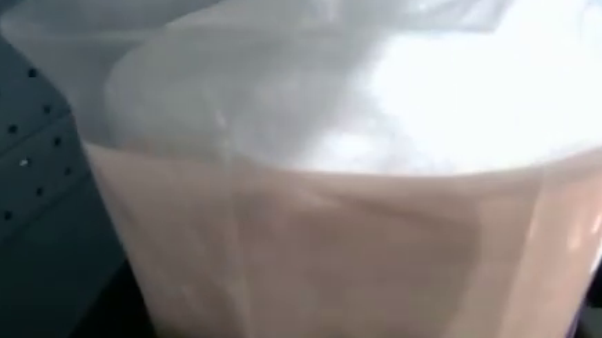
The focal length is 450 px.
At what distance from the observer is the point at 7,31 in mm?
287

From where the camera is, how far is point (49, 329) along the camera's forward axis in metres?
0.265

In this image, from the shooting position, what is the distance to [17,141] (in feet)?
1.010

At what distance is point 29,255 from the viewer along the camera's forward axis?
301mm

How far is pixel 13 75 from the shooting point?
302 mm

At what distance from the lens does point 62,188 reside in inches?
13.58
